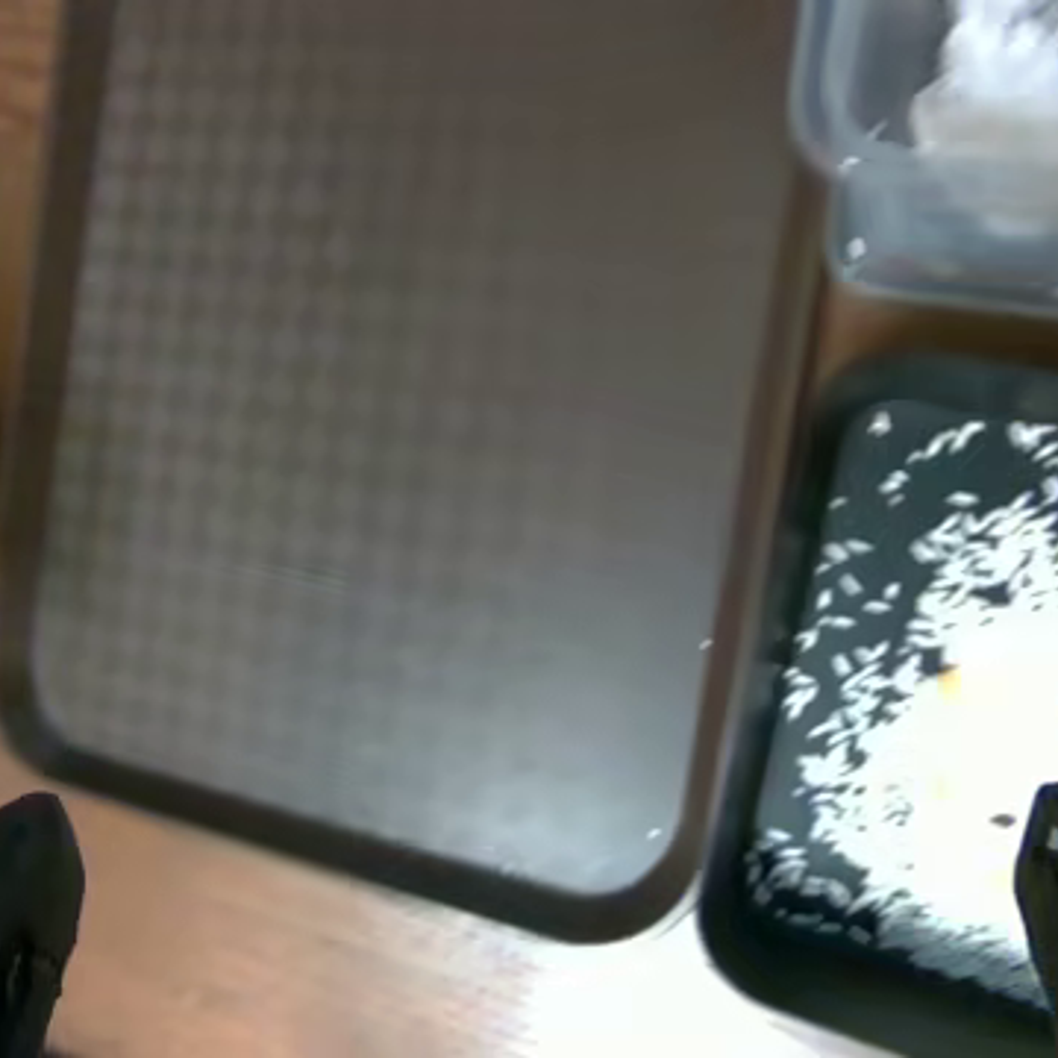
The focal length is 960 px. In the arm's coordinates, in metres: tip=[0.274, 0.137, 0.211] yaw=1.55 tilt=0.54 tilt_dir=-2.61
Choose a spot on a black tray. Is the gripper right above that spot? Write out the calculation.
Black tray: pixel (868, 997)
Where the gripper would land: (739, 657)
Offset right in the picture ≈ 0.038 m
Offset up in the picture ≈ -0.100 m
Picture right, in the arm's axes = (cos(yaw), sin(yaw)) = (cos(1.55), sin(1.55)) = (0.021, 1.000)
Picture up, in the arm's axes = (-sin(yaw), cos(yaw)) = (-1.000, 0.021)
Move = offset right × picture right + offset up × picture up = 0.038 × (0.021, 1.000) + (-0.100) × (-1.000, 0.021) = (0.101, 0.036) m
Target = tip + move = (0.274, 0.137) + (0.101, 0.036) = (0.375, 0.173) m
Distance to move = √(0.101² + 0.036²) = 0.107 m
Lined up (within 0.02 m)? 0.107 ≥ 0.02, so no
